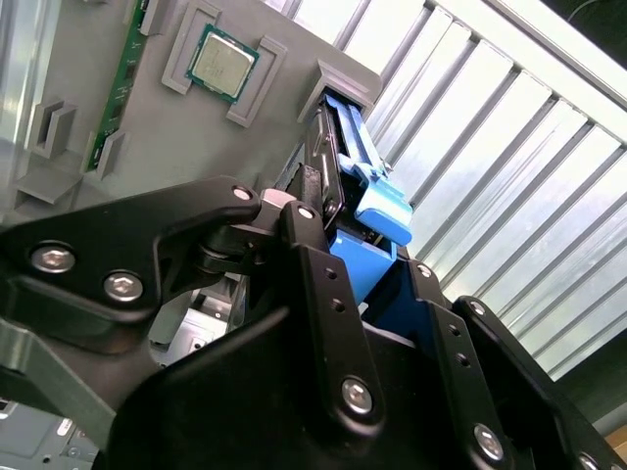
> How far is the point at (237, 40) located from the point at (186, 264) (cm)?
19.9
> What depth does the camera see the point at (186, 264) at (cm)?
10.0
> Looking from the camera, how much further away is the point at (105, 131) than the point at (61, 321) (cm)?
20.5
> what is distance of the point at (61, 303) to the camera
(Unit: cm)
6.0
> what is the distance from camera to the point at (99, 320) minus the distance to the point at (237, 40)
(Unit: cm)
-18.7
